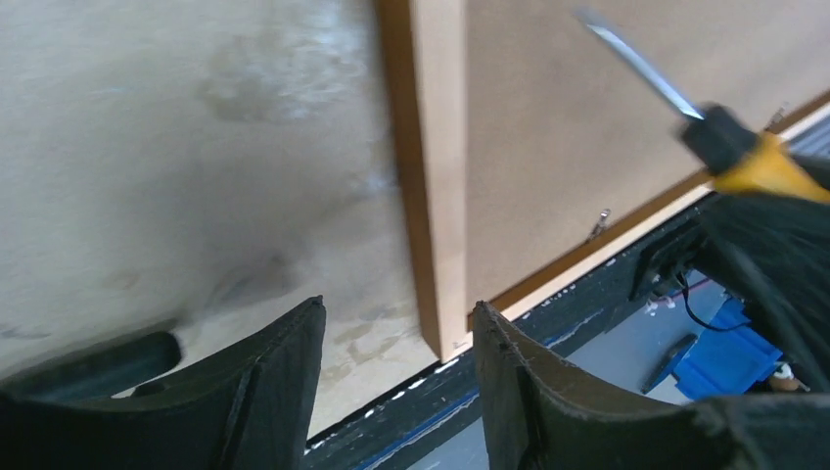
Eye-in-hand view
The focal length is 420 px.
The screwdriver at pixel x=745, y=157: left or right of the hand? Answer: To reach the screwdriver at pixel x=745, y=157, the hand has to go right.
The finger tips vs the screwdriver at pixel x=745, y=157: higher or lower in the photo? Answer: In the photo, the finger tips appear lower than the screwdriver at pixel x=745, y=157.
